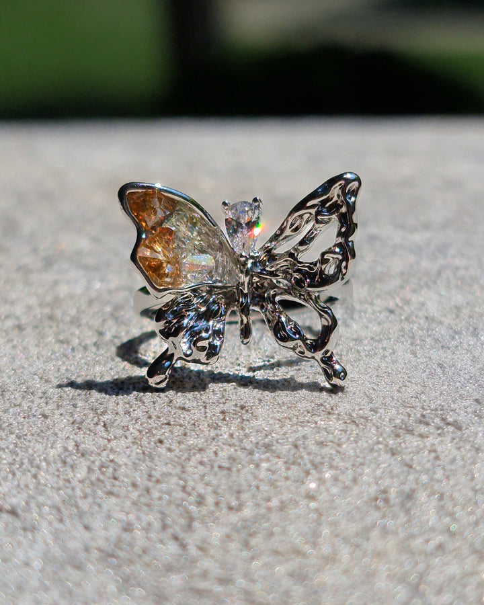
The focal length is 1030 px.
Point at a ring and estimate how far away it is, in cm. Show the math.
Position in the image: (239, 271)
Edge pixels: (140, 273), (352, 267)
Apparent span = √((352 - 140)² + (273 - 267)²) = 212 px
Physical span ≈ 2.2 cm
Depth = focal length · physical span / apparent span = 1030 · 2.2 / 212 = 10.7 cm
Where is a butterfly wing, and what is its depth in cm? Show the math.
Position in the image: (310, 275)
Edge pixels: (296, 352), (324, 183)
Apparent span = √((324 - 296)² + (352 - 183)²) = 171 px
Physical span ≈ 1.8 cm
Depth = focal length · physical span / apparent span = 1030 · 1.8 / 171 = 10.8 cm
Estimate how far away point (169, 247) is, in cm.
10.7
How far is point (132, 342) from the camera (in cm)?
12.1
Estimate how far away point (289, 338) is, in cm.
10.7
